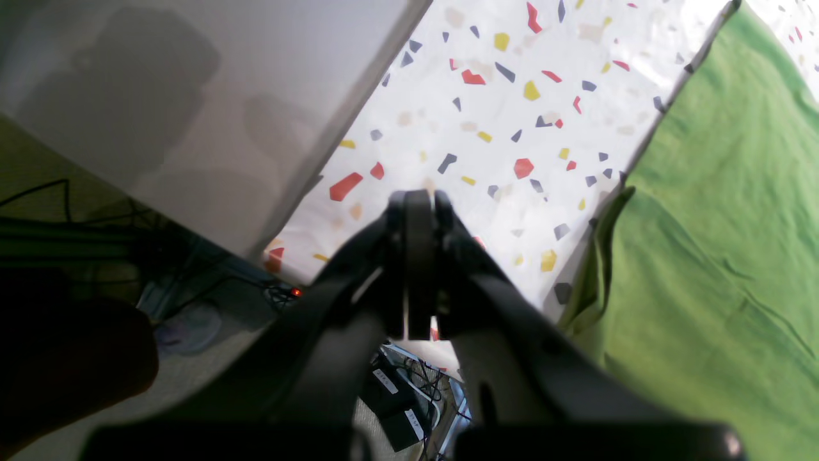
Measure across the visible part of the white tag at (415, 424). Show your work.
Real size ≈ 8.5 cm
Edge pixels: (408, 410), (422, 438)
Apparent size = sqrt((422 - 408)^2 + (438 - 410)^2) = 31 px
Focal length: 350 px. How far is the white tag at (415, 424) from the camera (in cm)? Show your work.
Depth = focal length * real size / apparent size = 350 * 8.5 / 31 = 96.0 cm
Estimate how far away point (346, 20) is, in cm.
21.3
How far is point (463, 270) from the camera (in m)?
0.086
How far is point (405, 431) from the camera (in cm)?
93.0
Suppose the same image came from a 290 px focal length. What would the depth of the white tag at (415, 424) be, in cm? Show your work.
Depth = focal length * real size / apparent size = 290 * 8.5 / 31 = 79.5 cm
